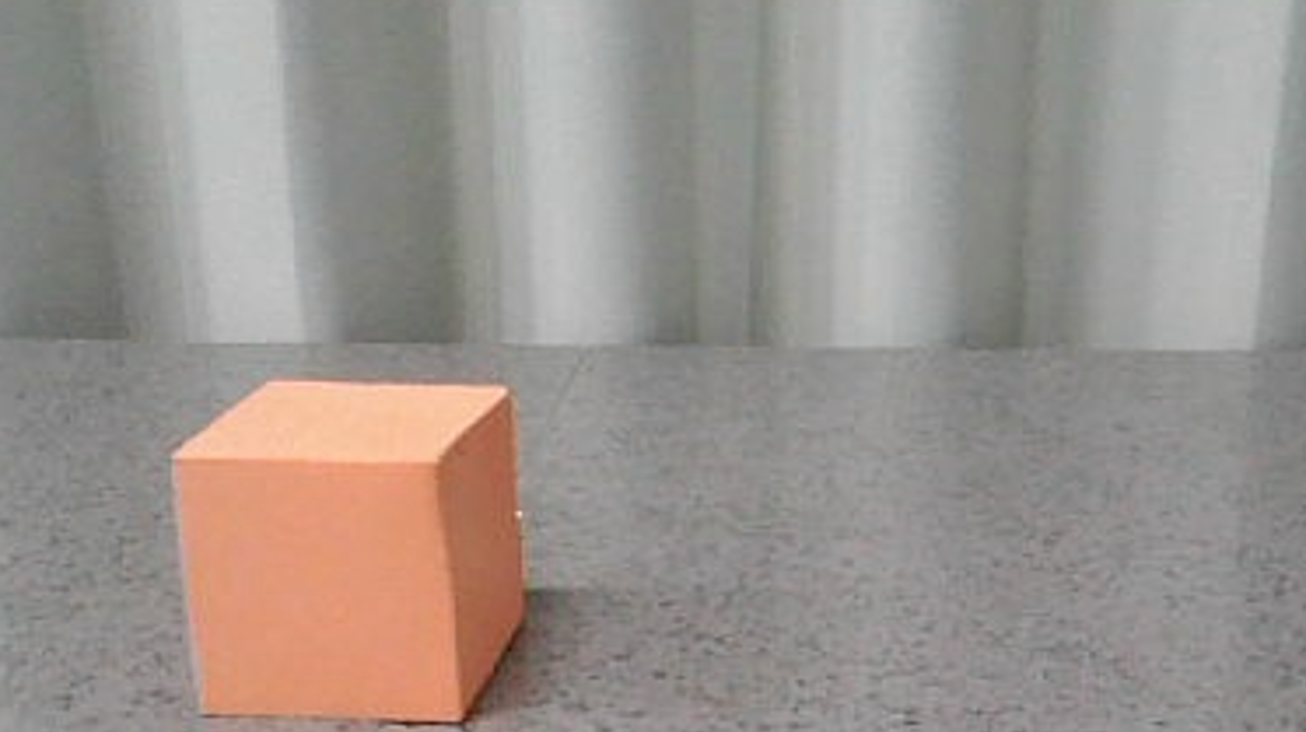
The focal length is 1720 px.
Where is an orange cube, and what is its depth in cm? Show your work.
Location: (348, 551)
Opposite edges: (180, 551), (523, 551)
Apparent size = 523 − 180 = 343 px
Real size ≈ 8.2 cm
Distance = focal length × real size / apparent size = 1720 × 8.2 / 343 = 41.1 cm
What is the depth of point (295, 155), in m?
0.668
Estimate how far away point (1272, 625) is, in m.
0.443
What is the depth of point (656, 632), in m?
0.437
